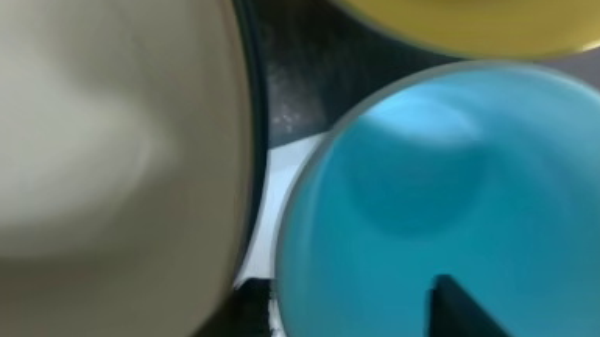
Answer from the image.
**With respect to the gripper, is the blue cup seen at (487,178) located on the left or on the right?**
right

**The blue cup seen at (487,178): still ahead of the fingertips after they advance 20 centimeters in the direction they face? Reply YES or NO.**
NO

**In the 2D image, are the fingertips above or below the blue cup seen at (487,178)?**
below

